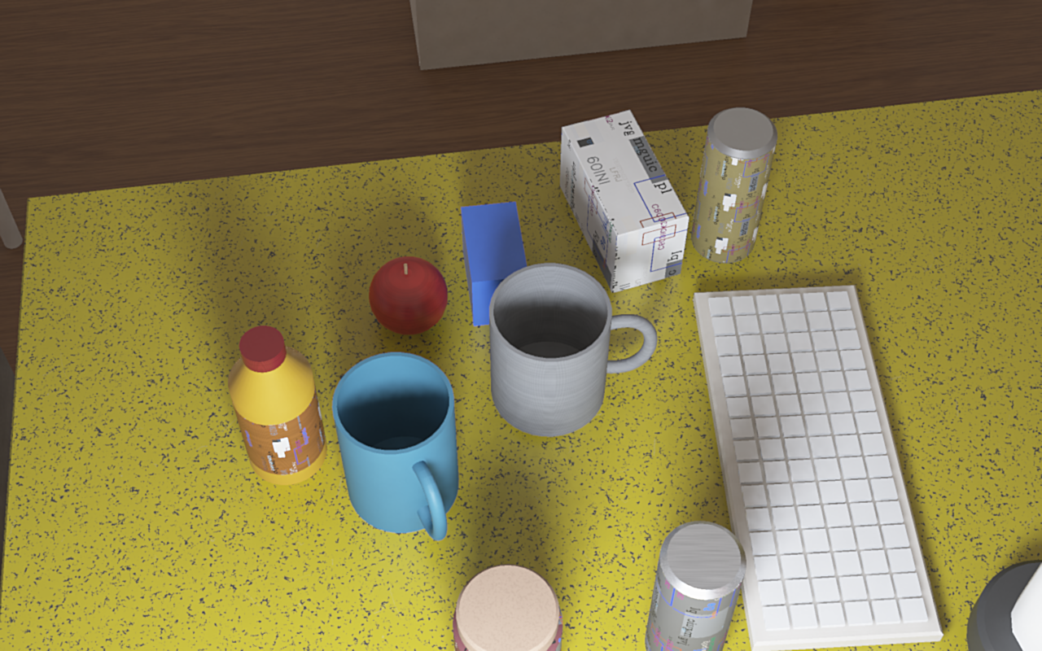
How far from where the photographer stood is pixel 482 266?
110.5 centimetres

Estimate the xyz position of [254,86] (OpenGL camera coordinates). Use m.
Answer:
(-0.456, 0.409, -2.453)

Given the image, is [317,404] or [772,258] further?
[772,258]

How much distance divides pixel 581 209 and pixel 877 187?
0.859 ft

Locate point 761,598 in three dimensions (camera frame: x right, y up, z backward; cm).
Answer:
(16.5, -18.8, -98.6)

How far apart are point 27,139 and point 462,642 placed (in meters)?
1.77

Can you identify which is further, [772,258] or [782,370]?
[772,258]

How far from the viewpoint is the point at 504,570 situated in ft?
2.91

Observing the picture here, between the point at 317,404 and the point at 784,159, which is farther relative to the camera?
the point at 784,159

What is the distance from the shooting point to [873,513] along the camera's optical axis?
1025 mm

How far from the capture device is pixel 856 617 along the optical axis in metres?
0.98

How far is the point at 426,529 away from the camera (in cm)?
100.2

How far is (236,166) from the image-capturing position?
7.695 feet

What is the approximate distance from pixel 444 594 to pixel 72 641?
0.840ft

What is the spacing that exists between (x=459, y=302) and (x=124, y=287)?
27.3 cm

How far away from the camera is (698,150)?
4.114 ft

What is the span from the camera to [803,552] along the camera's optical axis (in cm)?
101.0
